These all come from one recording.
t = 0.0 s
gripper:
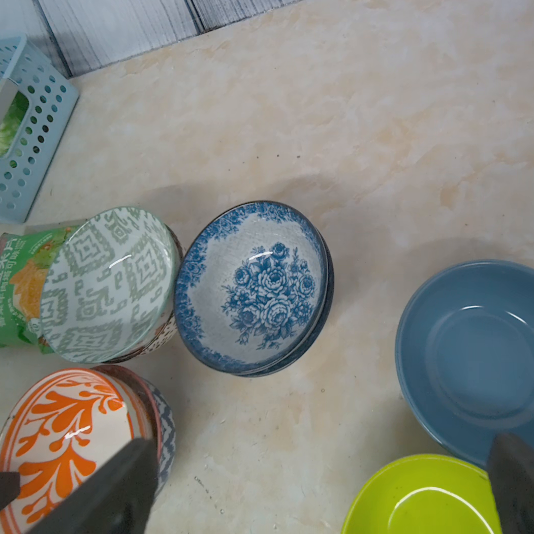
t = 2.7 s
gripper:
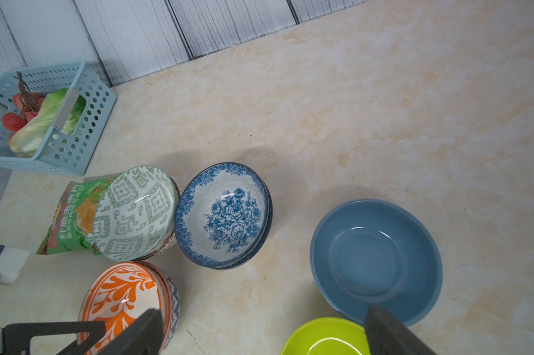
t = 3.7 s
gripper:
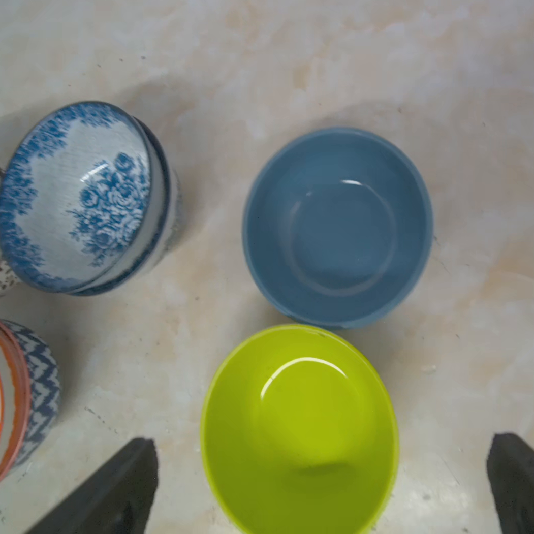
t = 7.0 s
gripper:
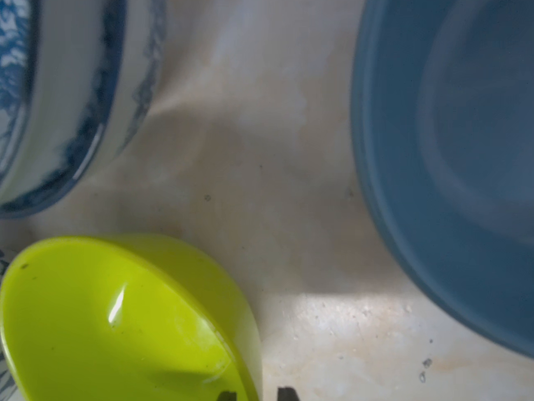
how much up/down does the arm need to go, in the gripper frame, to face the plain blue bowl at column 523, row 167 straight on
up: 2.7 inches
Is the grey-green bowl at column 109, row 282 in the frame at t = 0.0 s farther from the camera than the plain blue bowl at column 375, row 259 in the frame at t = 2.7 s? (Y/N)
Y
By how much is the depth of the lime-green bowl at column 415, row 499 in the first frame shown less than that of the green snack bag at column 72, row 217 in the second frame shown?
4.5 inches
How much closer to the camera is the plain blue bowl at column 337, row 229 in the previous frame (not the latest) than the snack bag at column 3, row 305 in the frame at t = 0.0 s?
3.3 inches
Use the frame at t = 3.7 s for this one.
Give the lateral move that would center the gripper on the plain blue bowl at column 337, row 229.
right: 0.5 inches
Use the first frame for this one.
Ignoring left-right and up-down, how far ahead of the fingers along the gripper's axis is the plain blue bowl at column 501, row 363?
4.4 inches
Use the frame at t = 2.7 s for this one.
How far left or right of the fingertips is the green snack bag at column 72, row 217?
left: 11.9 inches
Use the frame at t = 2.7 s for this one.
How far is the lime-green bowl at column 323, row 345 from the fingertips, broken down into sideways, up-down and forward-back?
right: 2.5 inches, down: 5.7 inches, forward: 2.5 inches
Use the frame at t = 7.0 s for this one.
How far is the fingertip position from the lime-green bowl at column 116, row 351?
3.5 inches
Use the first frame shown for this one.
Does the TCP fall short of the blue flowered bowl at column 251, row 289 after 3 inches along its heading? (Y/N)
Y
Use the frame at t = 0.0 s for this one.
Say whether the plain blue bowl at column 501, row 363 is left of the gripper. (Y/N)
N
